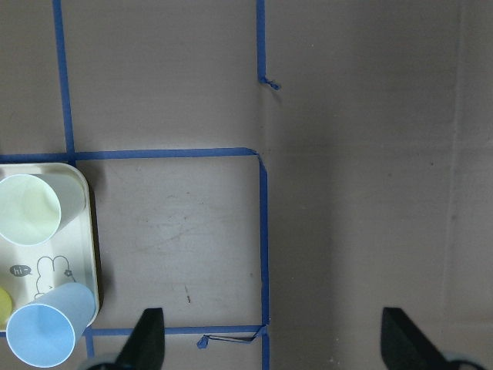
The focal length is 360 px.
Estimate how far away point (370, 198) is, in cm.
45.7
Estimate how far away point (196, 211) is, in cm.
46.0
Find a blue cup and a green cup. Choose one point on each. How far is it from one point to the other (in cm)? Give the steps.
Blue cup: pixel (43, 338), depth ≈ 43.2 cm
Green cup: pixel (28, 210), depth ≈ 44.8 cm
Gap across the image ≈ 15.7 cm
Depth gap = 44.8 - 43.2 = 1.6 cm
Total distance = sqrt(gap across the image^2 + depth gap^2) = sqrt(15.7^2 + 1.6^2) = 15.8 cm
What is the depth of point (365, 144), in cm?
44.7
